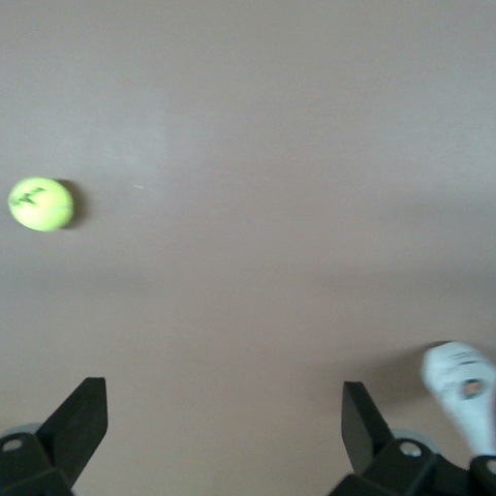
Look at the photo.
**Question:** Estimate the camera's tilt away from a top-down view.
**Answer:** 11°

